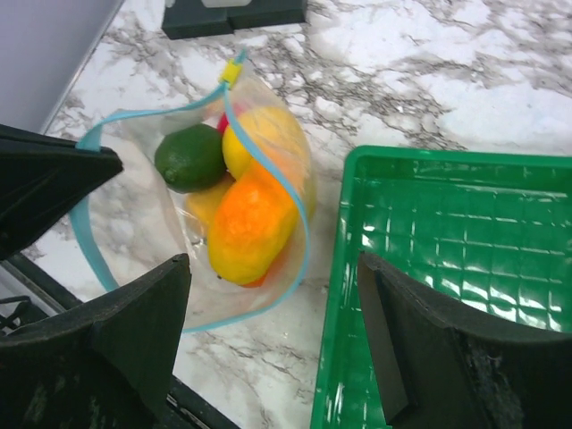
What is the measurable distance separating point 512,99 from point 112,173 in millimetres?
395

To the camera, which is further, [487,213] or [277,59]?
[277,59]

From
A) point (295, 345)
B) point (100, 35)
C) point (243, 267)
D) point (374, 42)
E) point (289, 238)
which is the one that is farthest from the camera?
point (100, 35)

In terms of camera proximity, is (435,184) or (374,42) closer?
(435,184)

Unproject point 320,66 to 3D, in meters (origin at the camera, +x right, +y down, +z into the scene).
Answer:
(0.039, -0.187, 0.434)

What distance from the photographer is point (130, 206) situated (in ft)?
1.533

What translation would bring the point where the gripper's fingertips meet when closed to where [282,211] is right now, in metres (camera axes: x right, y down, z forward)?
(0.002, -0.024, 0.102)

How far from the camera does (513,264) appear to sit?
0.340 m

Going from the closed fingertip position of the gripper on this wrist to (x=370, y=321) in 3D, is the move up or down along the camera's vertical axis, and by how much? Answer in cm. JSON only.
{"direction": "down", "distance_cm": 1.9}

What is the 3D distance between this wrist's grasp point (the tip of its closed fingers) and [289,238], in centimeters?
12.6

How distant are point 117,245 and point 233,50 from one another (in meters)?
0.304

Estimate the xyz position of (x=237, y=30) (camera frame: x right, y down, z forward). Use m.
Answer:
(-0.070, -0.254, 0.475)

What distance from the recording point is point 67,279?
472 millimetres

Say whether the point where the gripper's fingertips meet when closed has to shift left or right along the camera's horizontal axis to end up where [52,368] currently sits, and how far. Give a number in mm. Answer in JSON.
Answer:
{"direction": "left", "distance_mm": 37}

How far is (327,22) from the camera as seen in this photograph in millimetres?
443

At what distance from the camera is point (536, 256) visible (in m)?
0.337

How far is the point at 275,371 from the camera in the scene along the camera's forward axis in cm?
38.1

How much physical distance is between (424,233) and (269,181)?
200mm

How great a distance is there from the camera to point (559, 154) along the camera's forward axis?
1.149ft

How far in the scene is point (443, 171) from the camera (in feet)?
1.116

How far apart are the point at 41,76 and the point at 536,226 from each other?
70.0cm

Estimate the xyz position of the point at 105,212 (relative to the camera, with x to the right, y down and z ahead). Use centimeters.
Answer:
(-25.0, -0.7, 47.6)

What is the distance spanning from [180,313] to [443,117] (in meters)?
0.361

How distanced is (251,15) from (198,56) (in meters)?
0.093

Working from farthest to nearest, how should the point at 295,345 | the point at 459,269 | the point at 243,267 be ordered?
the point at 295,345
the point at 459,269
the point at 243,267

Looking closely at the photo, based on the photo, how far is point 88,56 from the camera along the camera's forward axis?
54.4 cm

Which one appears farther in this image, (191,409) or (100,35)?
(100,35)
